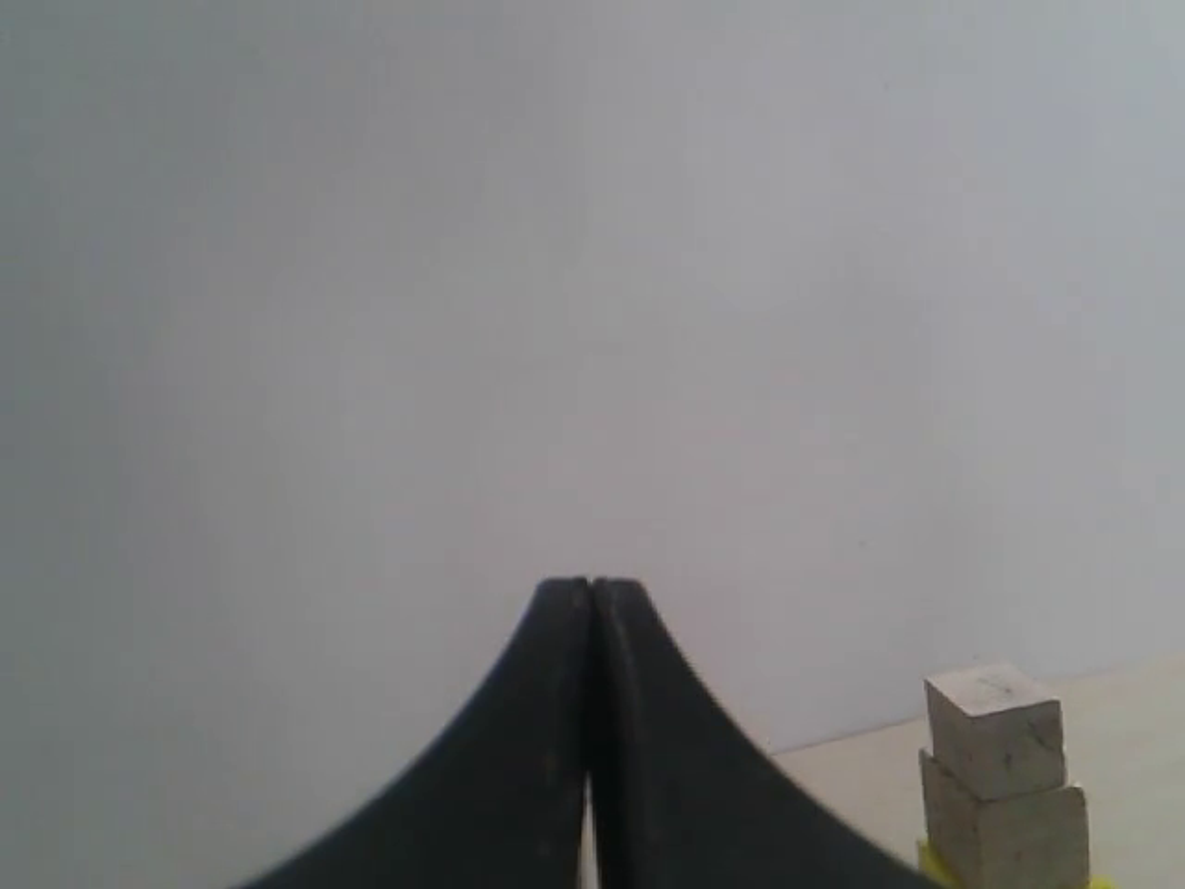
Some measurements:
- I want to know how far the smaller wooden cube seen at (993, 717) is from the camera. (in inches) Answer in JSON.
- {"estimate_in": 14.7}
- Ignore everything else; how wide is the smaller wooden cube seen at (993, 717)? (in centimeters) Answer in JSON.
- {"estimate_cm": 5.2}
